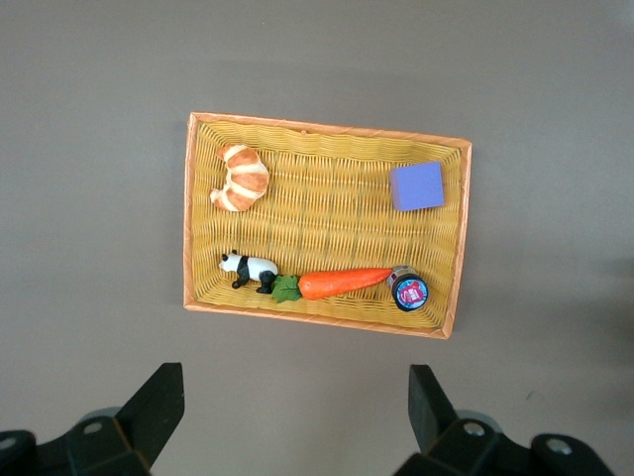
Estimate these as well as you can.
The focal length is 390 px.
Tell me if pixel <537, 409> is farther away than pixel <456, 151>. yep
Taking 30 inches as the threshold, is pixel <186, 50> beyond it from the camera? nope
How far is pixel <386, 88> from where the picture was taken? 22.8 inches
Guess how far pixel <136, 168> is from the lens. 24.0 inches
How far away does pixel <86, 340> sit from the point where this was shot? 25.4 inches
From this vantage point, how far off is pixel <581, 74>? 22.3 inches
